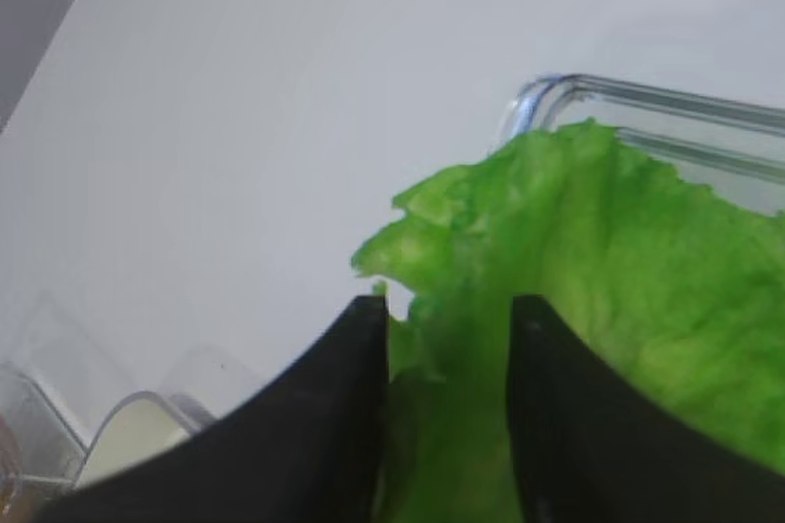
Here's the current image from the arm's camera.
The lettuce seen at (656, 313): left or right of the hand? right
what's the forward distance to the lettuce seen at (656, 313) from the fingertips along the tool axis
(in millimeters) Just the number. 22
